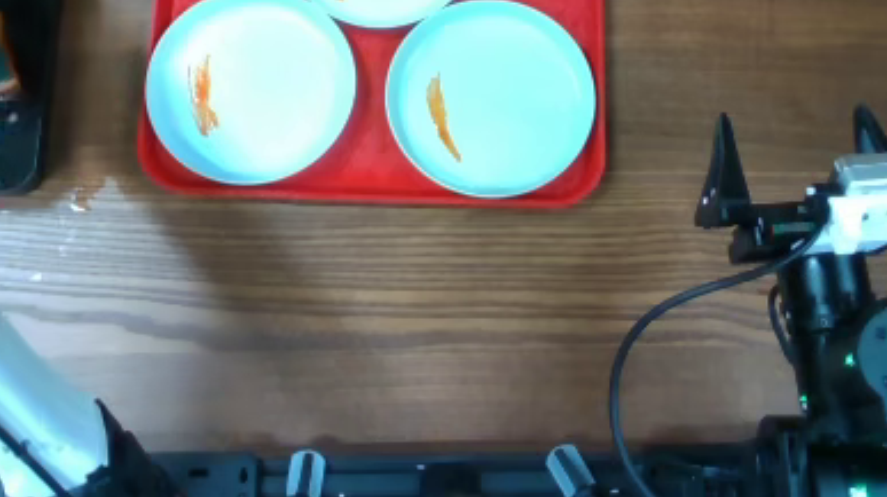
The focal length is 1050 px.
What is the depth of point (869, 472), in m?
0.632
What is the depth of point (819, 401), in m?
0.658
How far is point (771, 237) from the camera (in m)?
0.679
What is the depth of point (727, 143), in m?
0.719
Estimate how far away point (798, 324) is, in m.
0.686
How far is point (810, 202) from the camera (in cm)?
68.5
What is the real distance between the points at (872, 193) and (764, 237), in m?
0.111
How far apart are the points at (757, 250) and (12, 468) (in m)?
0.496
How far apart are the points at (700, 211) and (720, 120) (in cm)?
6.6
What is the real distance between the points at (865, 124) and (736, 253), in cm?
12.9
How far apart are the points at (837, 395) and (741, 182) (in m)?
0.144
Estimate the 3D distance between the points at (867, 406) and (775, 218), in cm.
13.0
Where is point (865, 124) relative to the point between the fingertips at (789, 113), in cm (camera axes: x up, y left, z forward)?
-0.8, -4.8, -1.3
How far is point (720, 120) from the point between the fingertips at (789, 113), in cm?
5.3
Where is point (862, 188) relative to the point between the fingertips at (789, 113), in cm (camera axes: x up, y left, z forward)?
-5.4, -5.3, 0.2
